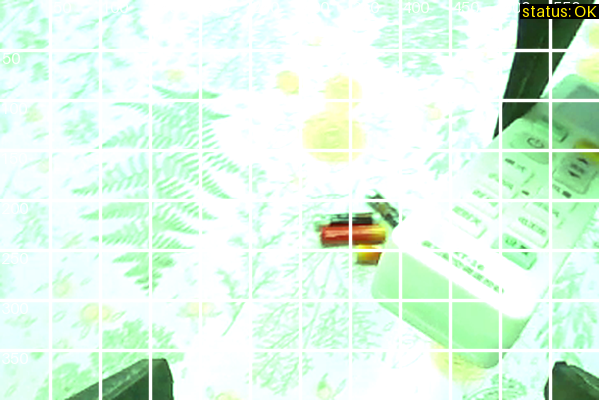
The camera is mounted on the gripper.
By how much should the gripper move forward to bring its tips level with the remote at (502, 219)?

Approximately 3.4 cm.

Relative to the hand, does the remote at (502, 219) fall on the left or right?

Right.

